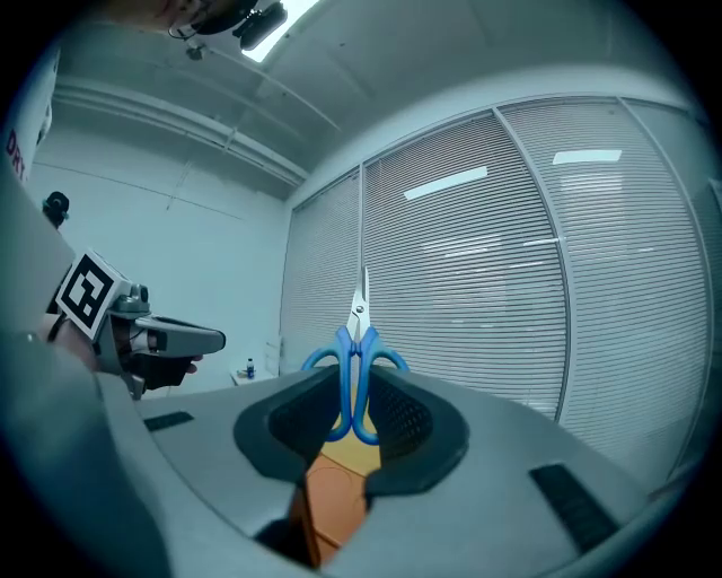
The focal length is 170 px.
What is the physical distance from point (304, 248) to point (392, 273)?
103.5 cm

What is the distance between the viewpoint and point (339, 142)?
63.32 inches

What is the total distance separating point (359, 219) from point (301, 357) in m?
1.255

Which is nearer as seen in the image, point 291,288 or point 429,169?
point 429,169

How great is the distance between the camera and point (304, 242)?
1.666 metres

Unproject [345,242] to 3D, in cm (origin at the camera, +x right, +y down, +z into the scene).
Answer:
(-11.2, -33.2, 128.1)

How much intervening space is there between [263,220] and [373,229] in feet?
5.180

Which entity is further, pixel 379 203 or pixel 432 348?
pixel 379 203

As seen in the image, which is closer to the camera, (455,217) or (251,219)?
(455,217)

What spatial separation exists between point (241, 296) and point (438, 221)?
195.1cm

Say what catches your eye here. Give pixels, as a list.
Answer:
- scissors (355, 361)
- box (333, 502)

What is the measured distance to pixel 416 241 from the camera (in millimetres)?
917

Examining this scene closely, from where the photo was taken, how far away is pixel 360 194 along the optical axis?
1239 mm

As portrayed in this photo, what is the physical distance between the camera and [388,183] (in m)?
1.103

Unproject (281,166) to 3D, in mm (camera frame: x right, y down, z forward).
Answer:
(-955, -1440, 1712)

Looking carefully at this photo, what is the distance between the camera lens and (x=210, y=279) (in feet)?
4.623

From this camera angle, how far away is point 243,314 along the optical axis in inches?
64.41

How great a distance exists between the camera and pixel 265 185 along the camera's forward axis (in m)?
1.926
